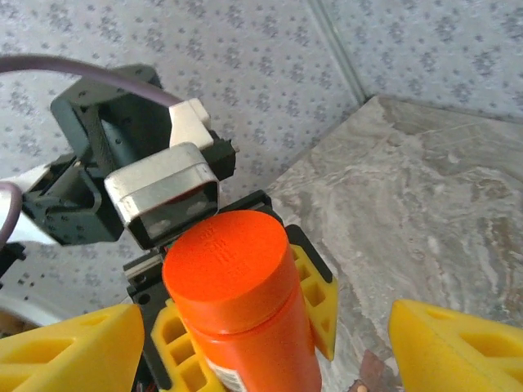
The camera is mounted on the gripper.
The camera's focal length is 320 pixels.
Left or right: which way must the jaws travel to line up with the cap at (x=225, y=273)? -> left
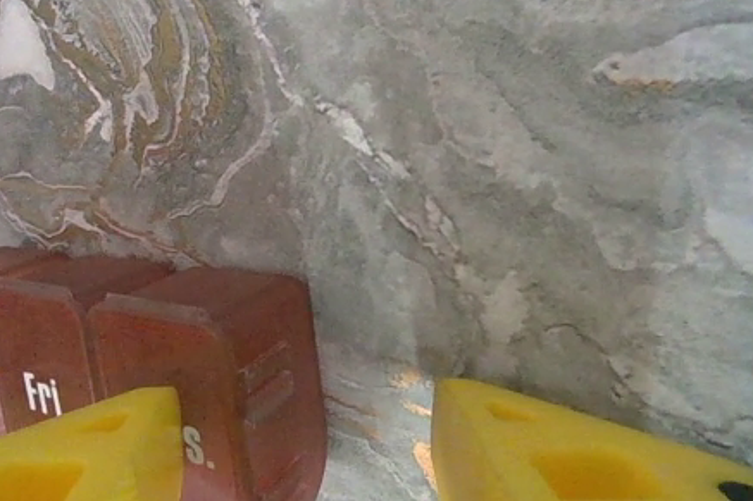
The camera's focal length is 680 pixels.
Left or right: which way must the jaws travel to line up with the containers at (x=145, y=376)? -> left
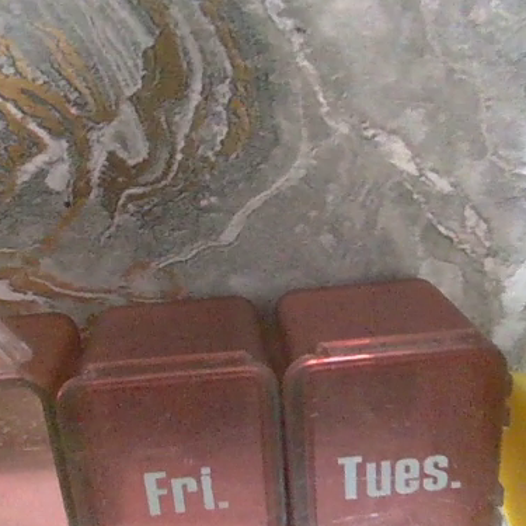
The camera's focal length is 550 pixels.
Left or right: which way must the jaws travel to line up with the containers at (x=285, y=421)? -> right
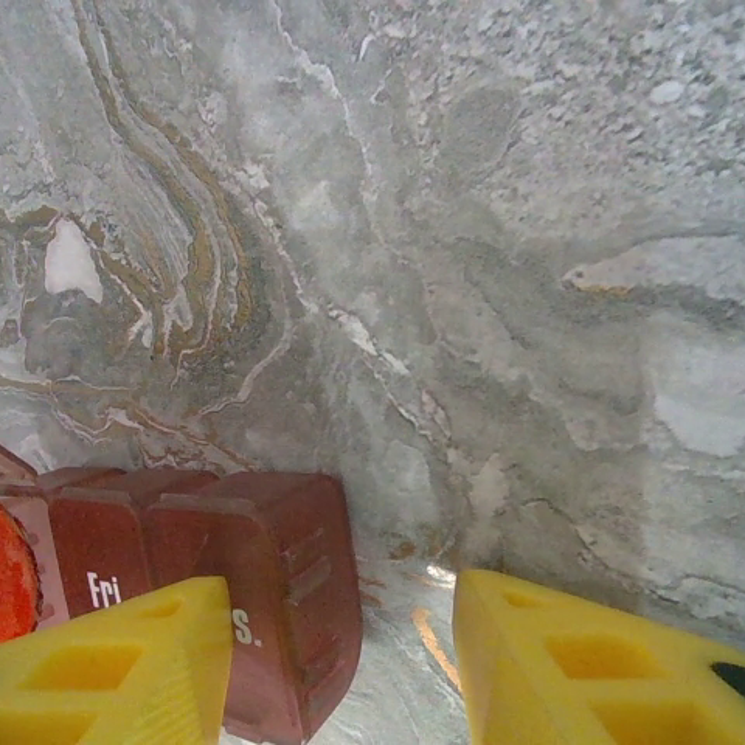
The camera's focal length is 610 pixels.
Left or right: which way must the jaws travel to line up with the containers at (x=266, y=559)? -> left
